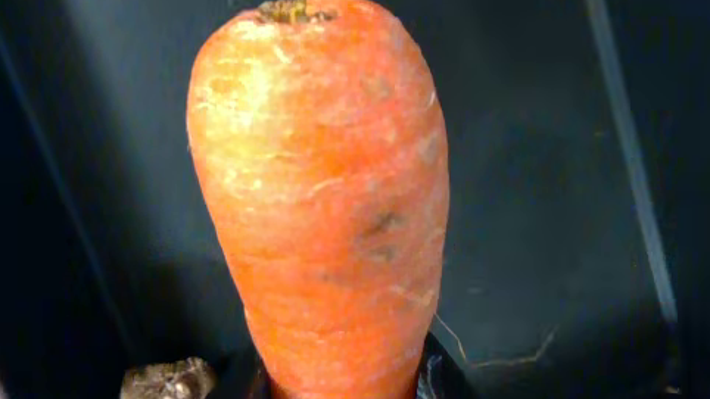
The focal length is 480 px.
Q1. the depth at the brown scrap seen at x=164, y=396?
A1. 12.6 cm

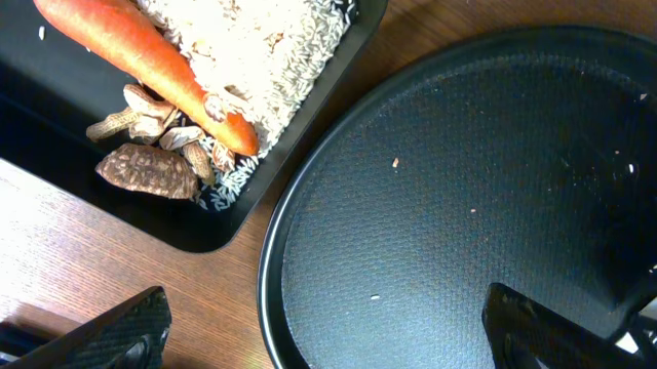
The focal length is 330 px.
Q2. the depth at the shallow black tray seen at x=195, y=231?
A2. 20.7 cm

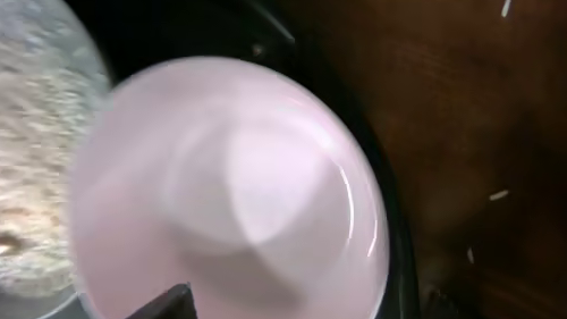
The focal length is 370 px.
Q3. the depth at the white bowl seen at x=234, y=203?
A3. 17.7 cm

